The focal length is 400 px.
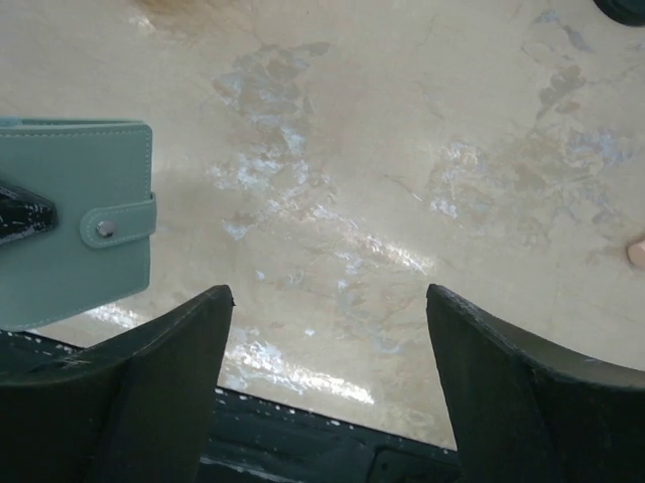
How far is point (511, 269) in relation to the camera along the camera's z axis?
0.40 meters

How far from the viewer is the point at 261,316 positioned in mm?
367

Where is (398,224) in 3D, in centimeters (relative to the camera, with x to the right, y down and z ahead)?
(6.6, -2.2, 38.4)

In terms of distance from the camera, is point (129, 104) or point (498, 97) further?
point (498, 97)

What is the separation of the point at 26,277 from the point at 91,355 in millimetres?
138

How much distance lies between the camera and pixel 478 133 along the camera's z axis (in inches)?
15.53

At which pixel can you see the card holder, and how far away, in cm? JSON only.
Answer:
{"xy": [60, 252], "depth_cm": 19.0}

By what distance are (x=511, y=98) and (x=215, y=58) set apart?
29.3cm

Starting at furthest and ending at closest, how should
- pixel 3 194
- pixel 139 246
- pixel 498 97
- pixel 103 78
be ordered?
1. pixel 498 97
2. pixel 103 78
3. pixel 139 246
4. pixel 3 194

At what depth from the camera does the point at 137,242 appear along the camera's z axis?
0.731 ft

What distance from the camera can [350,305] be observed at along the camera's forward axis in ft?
1.24

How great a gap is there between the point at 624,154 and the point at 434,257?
237 millimetres

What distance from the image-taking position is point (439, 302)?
0.440ft

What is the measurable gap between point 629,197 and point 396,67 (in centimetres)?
28.3

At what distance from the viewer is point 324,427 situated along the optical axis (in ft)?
1.22

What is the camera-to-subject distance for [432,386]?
38.7 centimetres

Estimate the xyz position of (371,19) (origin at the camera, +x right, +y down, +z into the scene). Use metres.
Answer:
(0.040, -0.222, 0.381)

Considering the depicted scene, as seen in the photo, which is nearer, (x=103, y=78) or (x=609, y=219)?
(x=103, y=78)
